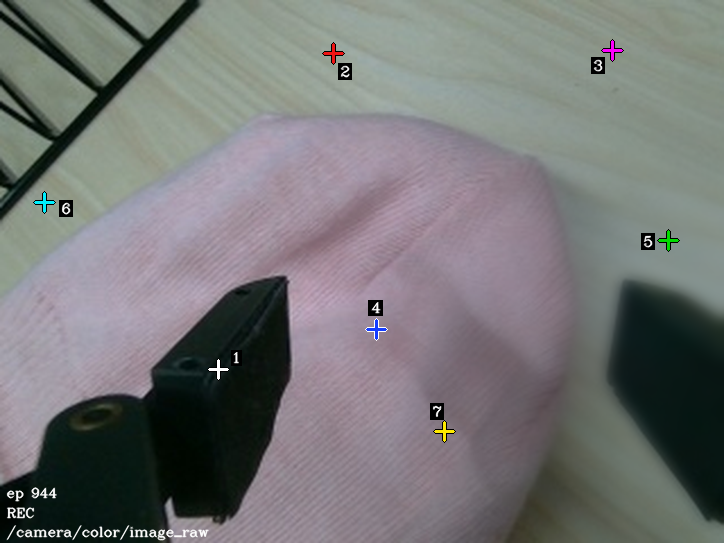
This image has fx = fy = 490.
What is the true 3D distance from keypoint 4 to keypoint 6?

Roughly 18.5 cm.

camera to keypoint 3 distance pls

Roughly 17.4 cm.

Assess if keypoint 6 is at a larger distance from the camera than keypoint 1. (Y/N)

Y.

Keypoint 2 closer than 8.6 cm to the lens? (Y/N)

N.

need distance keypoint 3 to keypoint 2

Roughly 11.2 cm.

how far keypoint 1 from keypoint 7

Roughly 8.4 cm.

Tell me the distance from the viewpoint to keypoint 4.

Roughly 15.1 cm.

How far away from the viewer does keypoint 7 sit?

Roughly 13.5 cm.

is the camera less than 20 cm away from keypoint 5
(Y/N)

Y.

